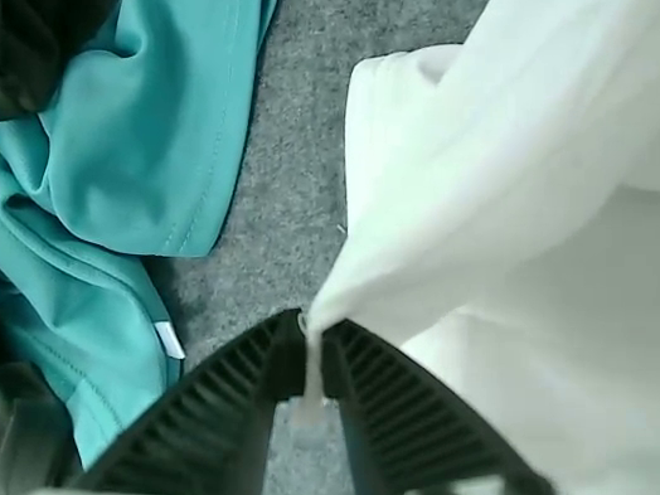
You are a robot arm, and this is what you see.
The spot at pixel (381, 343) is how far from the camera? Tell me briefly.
0.117 metres from the camera.

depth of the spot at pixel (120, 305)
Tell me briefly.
Maybe 0.201 metres.

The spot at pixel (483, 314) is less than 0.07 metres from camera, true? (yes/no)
no

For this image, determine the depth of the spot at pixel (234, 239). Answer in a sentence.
I'd say 0.204 metres.

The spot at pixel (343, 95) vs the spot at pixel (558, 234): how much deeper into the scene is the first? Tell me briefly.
Estimated 0.037 metres.

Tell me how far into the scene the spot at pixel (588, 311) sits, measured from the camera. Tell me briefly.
0.155 metres from the camera.

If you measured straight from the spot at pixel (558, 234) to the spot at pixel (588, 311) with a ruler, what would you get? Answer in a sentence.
That's roughly 0.022 metres.

